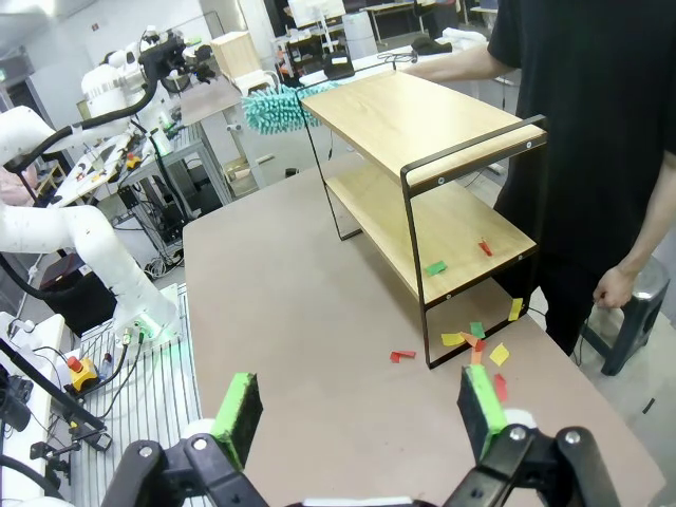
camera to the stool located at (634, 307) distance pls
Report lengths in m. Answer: About 1.007 meters.
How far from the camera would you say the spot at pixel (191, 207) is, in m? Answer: The spot at pixel (191, 207) sits about 2.475 meters away.
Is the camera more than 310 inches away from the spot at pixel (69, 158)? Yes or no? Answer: No.
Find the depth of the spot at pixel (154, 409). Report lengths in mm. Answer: The depth is 820 millimeters.
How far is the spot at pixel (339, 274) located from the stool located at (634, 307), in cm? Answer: Straight line: 103.3 centimeters.
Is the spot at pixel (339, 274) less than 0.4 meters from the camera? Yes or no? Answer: No.
